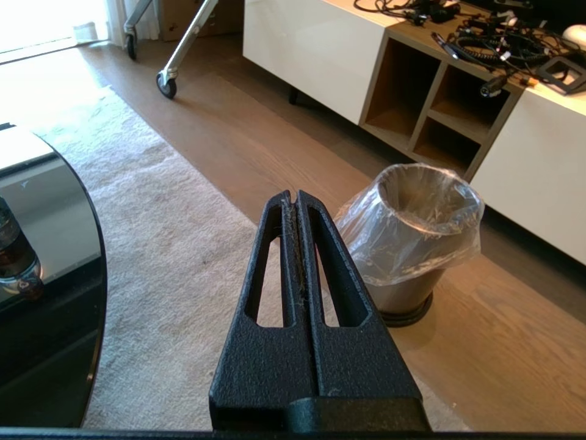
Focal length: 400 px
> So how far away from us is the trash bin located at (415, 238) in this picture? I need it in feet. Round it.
2 ft.
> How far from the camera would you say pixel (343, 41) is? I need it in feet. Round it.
4 ft.
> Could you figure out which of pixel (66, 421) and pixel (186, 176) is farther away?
Pixel (186, 176).
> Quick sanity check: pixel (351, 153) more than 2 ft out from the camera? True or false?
True.
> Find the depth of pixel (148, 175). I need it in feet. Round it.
4 ft.
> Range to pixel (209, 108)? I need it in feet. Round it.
5 ft.
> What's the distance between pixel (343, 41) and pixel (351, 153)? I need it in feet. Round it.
1 ft.
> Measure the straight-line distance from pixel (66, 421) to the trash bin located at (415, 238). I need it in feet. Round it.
2 ft.
